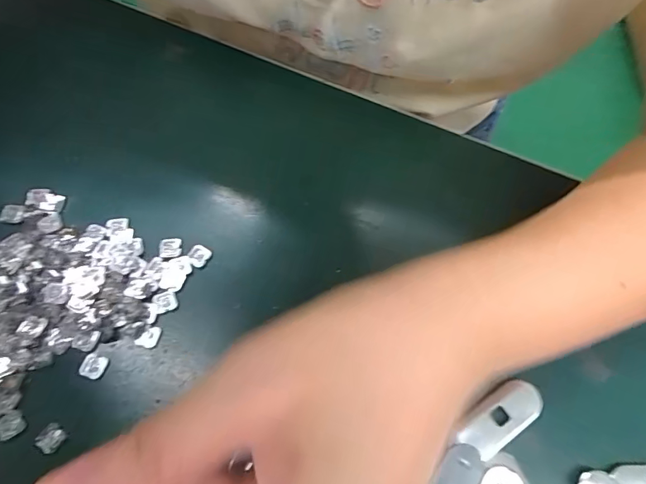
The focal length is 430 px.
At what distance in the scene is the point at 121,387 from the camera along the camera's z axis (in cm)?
20.2

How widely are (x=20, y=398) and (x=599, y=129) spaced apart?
2.344ft

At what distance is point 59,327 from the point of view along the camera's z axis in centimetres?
20.3

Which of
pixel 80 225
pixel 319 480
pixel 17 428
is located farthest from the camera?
pixel 80 225

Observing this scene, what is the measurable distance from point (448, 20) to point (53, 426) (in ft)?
0.86

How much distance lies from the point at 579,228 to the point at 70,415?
22.6 cm

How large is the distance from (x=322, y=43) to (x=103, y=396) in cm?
21.9

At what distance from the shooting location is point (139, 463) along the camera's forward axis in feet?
0.33

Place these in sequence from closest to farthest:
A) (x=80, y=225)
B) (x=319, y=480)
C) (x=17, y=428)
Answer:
1. (x=319, y=480)
2. (x=17, y=428)
3. (x=80, y=225)

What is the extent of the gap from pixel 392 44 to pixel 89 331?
0.21m

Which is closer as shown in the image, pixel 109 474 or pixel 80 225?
pixel 109 474

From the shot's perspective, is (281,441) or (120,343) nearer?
(281,441)

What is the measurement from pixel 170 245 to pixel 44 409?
92mm

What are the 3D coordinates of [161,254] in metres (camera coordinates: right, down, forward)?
(-0.083, 0.006, 0.222)

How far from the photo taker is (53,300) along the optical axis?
207 mm

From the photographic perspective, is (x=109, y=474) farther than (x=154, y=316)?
No

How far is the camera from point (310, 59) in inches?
11.82

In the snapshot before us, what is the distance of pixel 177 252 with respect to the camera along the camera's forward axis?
22.3 cm

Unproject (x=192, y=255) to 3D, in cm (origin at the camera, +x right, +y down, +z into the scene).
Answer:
(-6.7, 0.7, 22.3)

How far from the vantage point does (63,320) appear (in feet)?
0.67

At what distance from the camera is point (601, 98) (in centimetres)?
61.3

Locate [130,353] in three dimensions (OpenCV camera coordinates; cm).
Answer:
(-9.2, 5.4, 20.7)

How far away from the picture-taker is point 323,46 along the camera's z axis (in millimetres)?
254
